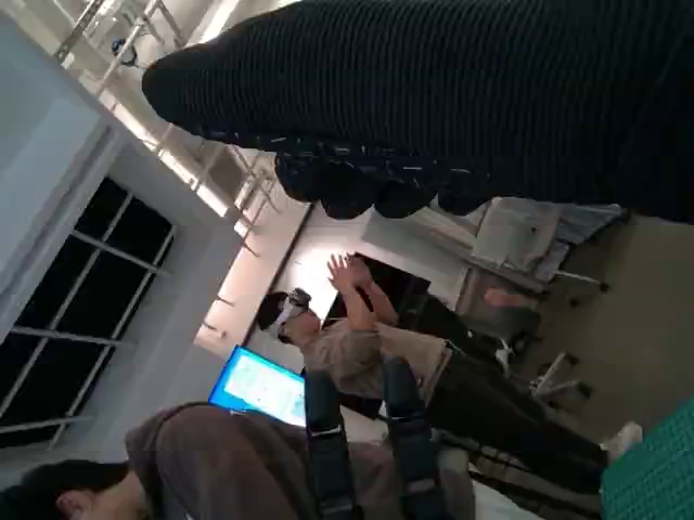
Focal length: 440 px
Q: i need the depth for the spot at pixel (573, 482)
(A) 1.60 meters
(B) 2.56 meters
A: (A)
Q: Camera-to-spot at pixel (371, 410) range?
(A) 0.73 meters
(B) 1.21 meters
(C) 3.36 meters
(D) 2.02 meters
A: (C)
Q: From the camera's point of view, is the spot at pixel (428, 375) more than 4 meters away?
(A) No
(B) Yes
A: (A)
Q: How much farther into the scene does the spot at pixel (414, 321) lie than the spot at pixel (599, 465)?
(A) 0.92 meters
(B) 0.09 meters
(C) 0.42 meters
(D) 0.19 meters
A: (A)
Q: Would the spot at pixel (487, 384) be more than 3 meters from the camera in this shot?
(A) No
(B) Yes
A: (A)
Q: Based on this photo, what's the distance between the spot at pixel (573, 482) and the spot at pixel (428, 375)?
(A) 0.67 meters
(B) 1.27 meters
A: (A)
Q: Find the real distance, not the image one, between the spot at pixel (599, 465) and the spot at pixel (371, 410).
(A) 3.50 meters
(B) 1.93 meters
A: (B)
